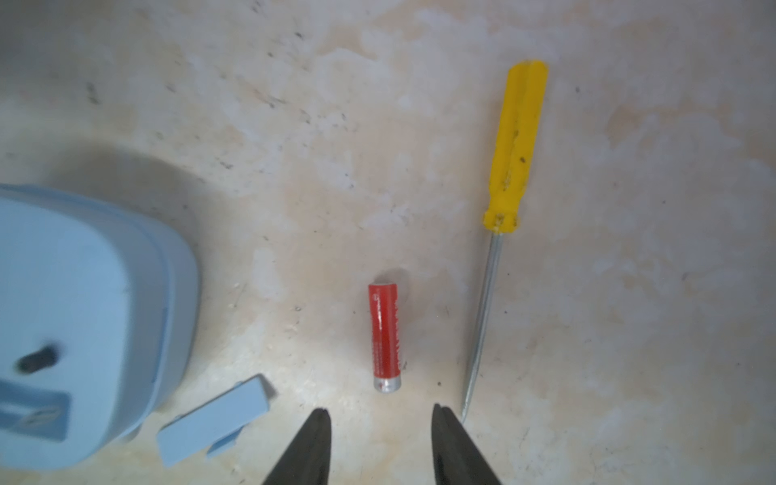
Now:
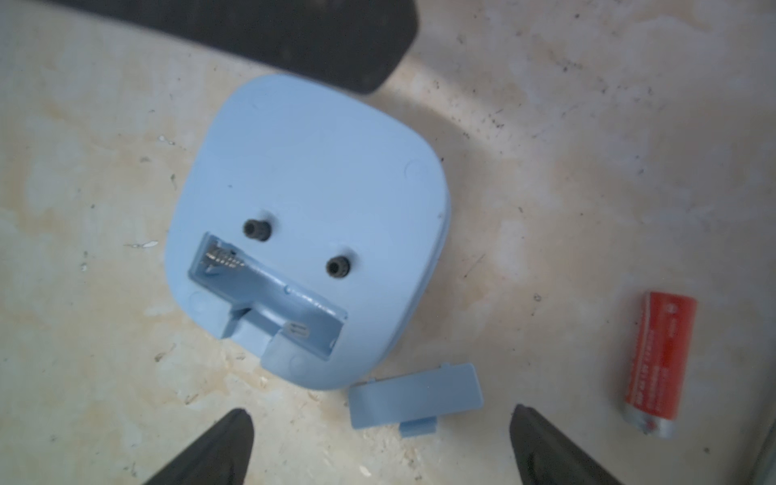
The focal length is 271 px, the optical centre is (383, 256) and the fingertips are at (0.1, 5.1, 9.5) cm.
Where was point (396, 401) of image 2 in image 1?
[198, 430]
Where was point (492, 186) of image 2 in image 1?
[236, 223]
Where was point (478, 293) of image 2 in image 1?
[249, 317]
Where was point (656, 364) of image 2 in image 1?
[375, 340]
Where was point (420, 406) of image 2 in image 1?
[219, 427]
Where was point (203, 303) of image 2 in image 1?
out of view
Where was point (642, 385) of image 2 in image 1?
[373, 358]
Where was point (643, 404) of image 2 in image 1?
[375, 372]
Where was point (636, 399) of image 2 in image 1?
[373, 369]
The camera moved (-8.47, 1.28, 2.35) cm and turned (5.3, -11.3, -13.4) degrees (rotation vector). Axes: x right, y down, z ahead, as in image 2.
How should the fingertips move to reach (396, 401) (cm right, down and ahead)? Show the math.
In image 1: (198, 430)
Lens distortion: small
Without the rotation = (198, 430) rotated by (-5.3, 11.3, 13.4) degrees = (226, 404)
Shift in x = 226 − 396 = -170 px
Pixels from centre = 226 − 383 = -157 px
Depth = (focal length × move right − pixels from centre × move ahead) ÷ shift = (271 × (-8.47) − (-157) × 2.35) ÷ (-170) = (-2295.37 − (-368.95)) ÷ (-170) = -1926.42 ÷ (-170) = 11.3 cm
Right of the camera ≈ 0.6 cm
Down from the camera ≈ 5.7 cm
From the fingertips = (right, down, depth) − fingertips = (0.6, 5.7, 11.3) − (0.1, 5.1, 9.5) = (0.5, 0.6, 1.8) cm
Between the fingers? maybe
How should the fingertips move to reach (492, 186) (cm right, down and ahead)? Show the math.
In image 1: (236, 223)
Lens distortion: small
Without the rotation = (236, 223) rotated by (-5.3, 11.3, 13.4) degrees = (308, 225)
Shift in x = 308 − 492 = -184 px
Pixels from centre = 308 − 383 = -75 px
Depth = (focal length × move right − pixels from centre × move ahead) ÷ shift = (271 × (-8.47) − (-75) × 2.35) ÷ (-184) = (-2295.37 − (-176.25)) ÷ (-184) = -2119.12 ÷ (-184) = 11.5 cm
Right of the camera ≈ 4.6 cm
Down from the camera ≈ -2.8 cm
From the fingertips = (right, down, depth) − fingertips = (4.6, -2.8, 11.5) − (0.1, 5.1, 9.5) = (4.5, -7.9, 2.0) cm
Between the fingers? no
